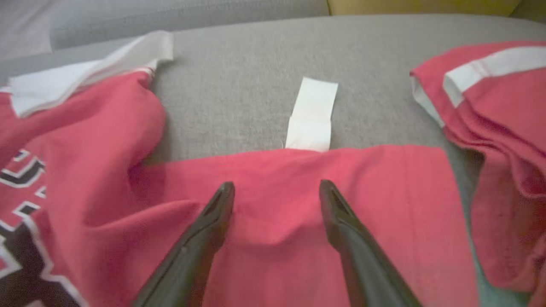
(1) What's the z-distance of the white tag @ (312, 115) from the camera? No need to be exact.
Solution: About 14cm.
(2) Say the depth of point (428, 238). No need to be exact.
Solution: I'd say 10cm.
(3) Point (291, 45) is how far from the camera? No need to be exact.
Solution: Around 20cm.
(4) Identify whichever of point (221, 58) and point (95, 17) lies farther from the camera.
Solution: It's point (95, 17).
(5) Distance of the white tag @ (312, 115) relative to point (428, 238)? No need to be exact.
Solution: Just about 10cm.
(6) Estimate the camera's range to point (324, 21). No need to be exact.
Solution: I'd say 23cm.
